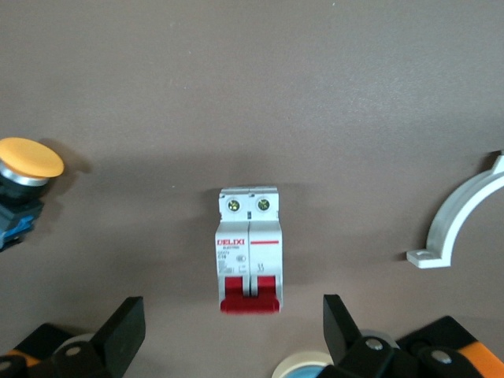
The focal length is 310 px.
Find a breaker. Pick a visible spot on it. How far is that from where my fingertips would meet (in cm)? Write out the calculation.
Where the fingertips would meet: pixel (233, 301), depth ≈ 16.4 cm
Breaker: pixel (249, 231), depth ≈ 16.5 cm
Forward = object depth - fingertip depth = 16.5 - 16.4 = 0.1 cm
Right of the fingertips ≈ 0.8 cm
Down from the fingertips ≈ -3.7 cm
Total distance = sqrt(forward^2 + right^2 + down^2) = sqrt(0.1^2 + 0.8^2 + (-3.7)^2) = 3.8 cm
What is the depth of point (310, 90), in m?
0.208
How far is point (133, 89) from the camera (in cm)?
21.0
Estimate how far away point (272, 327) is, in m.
0.240
